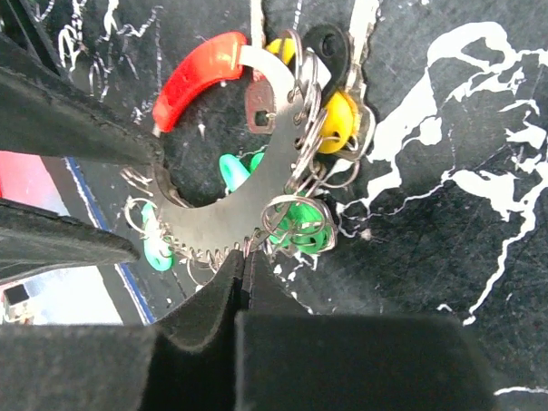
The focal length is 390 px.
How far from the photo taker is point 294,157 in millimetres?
137

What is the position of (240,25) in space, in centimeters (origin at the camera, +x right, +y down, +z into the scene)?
(-1.3, -7.3, 15.9)

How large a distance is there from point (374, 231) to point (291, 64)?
0.066 meters

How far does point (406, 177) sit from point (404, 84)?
29 mm

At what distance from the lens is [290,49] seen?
0.139 meters

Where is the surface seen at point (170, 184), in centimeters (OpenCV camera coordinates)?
(-5.9, -1.2, 22.2)

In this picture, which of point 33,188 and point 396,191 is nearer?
point 396,191

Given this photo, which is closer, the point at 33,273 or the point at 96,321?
the point at 33,273

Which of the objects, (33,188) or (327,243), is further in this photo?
(33,188)

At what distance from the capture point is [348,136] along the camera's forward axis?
0.438ft

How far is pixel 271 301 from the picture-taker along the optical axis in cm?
9.0

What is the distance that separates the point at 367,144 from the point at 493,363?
0.264 feet

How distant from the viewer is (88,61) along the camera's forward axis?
0.852ft

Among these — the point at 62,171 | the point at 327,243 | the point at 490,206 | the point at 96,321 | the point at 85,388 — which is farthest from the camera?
the point at 96,321

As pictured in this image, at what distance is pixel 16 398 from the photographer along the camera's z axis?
29 mm

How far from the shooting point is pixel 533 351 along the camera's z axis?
115 mm

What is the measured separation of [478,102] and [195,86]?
0.117 meters

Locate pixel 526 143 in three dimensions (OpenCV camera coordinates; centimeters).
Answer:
(6.5, -1.6, 10.3)

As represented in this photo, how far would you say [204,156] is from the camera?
19.9 cm

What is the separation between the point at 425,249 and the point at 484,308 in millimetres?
25

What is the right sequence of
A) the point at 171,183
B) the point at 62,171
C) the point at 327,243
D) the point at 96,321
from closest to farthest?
the point at 327,243
the point at 171,183
the point at 62,171
the point at 96,321

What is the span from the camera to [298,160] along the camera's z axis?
0.447 ft

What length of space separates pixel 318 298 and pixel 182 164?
103mm
